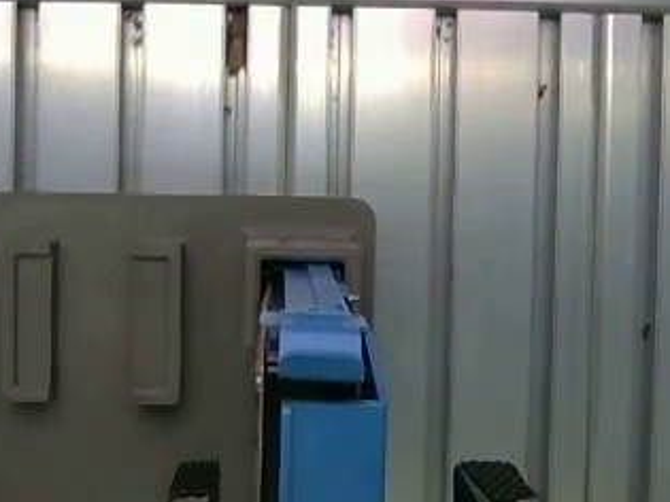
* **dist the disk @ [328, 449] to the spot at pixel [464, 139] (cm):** 18.5
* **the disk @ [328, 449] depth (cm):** 16.8
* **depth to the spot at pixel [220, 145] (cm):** 31.9
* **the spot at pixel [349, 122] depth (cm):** 32.3
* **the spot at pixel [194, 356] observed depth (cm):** 31.6
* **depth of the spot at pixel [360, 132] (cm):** 32.2
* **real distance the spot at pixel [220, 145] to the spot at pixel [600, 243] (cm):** 15.2
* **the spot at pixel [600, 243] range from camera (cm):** 33.5
